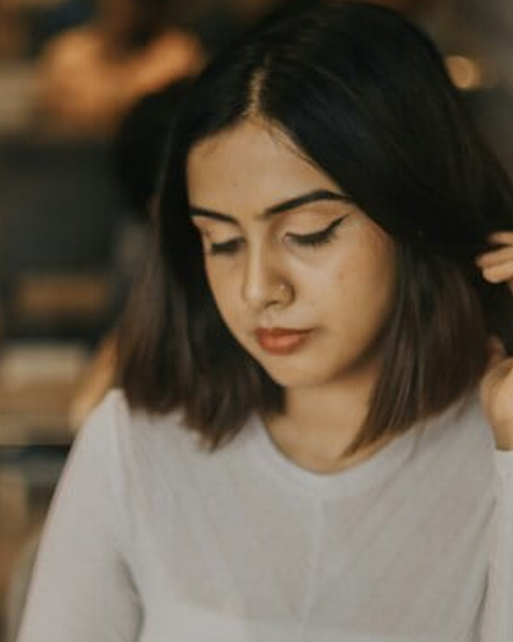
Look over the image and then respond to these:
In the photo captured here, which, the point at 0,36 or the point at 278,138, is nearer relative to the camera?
the point at 278,138

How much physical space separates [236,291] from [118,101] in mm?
3446

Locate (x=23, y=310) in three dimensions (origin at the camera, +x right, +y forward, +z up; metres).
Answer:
(-0.55, 5.11, 0.03)

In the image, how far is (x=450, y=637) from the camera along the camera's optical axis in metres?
1.46

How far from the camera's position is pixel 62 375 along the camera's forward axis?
4.03m

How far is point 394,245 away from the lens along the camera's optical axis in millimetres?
1493

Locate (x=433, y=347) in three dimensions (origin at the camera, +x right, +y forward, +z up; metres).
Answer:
(0.12, 1.51, -0.02)

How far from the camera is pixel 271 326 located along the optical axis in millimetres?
1450

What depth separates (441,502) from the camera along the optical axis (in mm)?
1515

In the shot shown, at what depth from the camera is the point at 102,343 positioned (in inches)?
159

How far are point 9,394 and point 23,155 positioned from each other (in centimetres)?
136

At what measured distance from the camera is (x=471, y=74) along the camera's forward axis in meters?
2.73

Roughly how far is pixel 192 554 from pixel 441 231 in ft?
0.94

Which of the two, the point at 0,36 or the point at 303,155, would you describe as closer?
the point at 303,155

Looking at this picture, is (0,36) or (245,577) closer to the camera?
(245,577)

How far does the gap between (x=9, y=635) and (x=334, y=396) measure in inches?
16.5

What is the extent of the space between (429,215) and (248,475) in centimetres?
23

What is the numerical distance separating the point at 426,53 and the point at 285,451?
0.30 m

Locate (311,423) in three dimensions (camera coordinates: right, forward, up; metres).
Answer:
(0.04, 1.57, -0.07)

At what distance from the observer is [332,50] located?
4.83 feet

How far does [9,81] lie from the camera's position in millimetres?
4812
